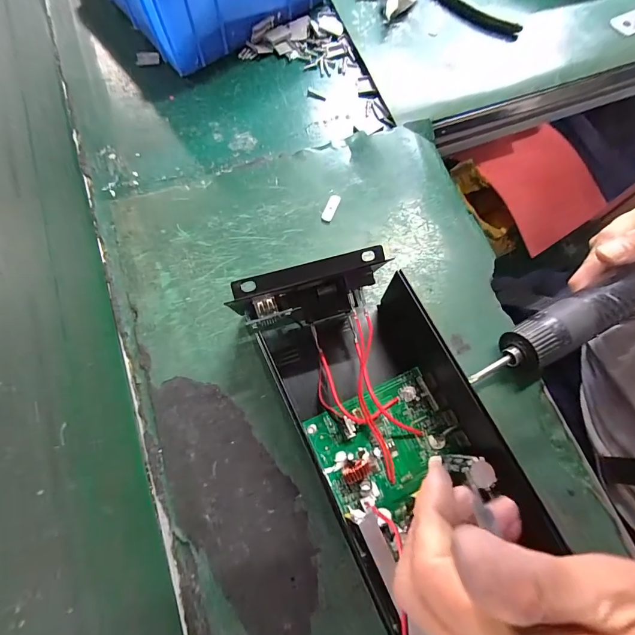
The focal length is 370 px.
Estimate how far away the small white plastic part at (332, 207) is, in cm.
31.1
